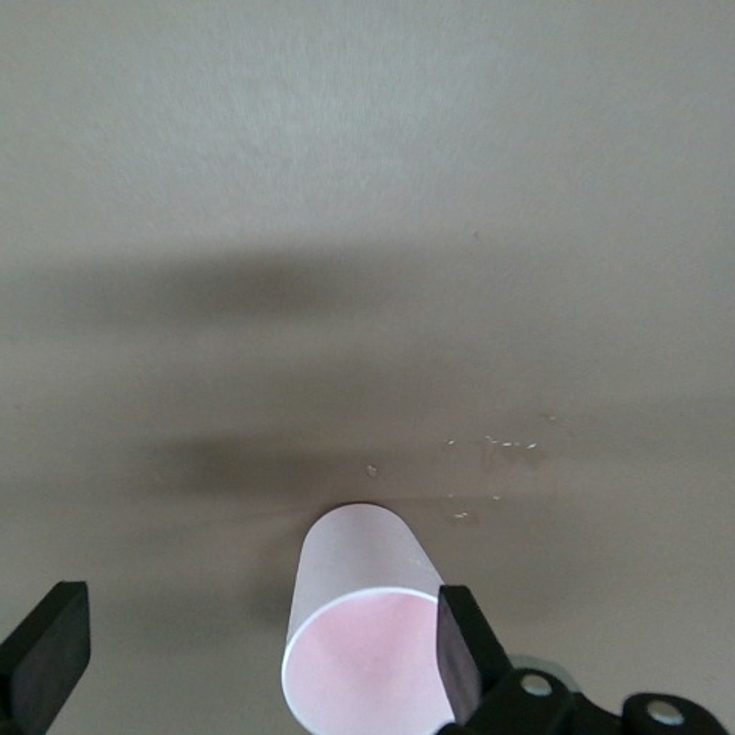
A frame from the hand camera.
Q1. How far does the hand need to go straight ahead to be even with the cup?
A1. It's 86 mm.

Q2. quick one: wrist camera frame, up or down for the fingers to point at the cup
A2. Down, toward the cup.

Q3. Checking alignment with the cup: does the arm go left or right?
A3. Right, judging by the image.

